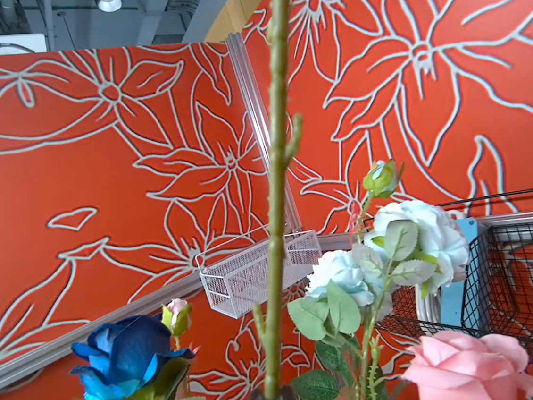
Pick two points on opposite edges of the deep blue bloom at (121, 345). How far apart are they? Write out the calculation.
Actual size: about 4.3 cm
Edges: (107, 323), (145, 385)
Size in pixels = sqrt((145 - 107)^2 + (385 - 323)^2) = 73 px
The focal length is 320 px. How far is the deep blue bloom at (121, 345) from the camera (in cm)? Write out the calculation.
Distance = focal length * actual size / size in pixels = 320 * 4.3 / 73 = 18.8 cm
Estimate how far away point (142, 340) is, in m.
0.198
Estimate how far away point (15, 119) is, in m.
0.593
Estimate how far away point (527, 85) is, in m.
0.402
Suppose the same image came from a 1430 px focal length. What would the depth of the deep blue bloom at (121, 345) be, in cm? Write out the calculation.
Distance = focal length * actual size / size in pixels = 1430 * 4.3 / 73 = 84.2 cm
